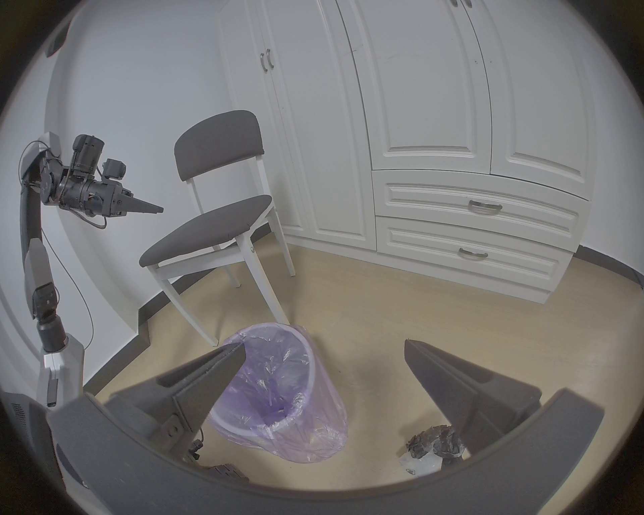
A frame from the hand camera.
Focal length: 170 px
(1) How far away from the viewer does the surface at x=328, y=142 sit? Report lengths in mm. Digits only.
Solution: 628
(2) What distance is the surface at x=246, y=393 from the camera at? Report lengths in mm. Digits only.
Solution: 272
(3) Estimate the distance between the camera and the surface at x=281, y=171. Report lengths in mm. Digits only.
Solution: 867
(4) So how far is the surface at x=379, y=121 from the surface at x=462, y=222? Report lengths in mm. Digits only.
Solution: 438
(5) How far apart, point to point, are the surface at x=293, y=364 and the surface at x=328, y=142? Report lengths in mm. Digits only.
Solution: 749
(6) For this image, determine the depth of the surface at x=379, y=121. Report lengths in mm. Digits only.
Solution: 475
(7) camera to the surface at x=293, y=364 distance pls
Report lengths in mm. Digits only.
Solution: 278
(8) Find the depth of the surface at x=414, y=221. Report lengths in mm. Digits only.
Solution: 604
